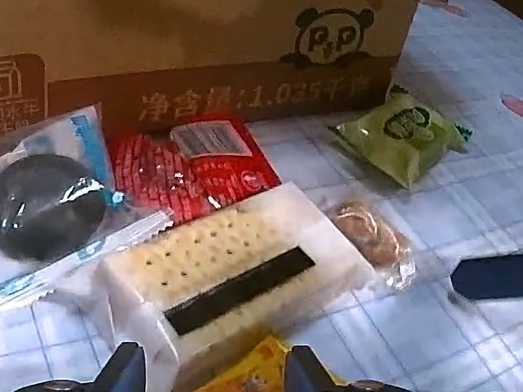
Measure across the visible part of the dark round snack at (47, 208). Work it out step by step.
True size ≈ 4.0 cm
Edge pixels: (47, 154), (47, 260)
Size in the image = 260 − 154 = 106 px
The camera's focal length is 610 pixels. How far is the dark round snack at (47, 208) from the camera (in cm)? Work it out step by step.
Distance from the camera = focal length × true size / size in the image = 610 × 4.0 / 106 = 23.0 cm
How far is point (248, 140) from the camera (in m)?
0.287
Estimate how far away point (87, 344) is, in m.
0.202
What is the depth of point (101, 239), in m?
0.216
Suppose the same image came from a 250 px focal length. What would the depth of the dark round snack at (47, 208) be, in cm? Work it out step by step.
Distance from the camera = focal length × true size / size in the image = 250 × 4.0 / 106 = 9.4 cm
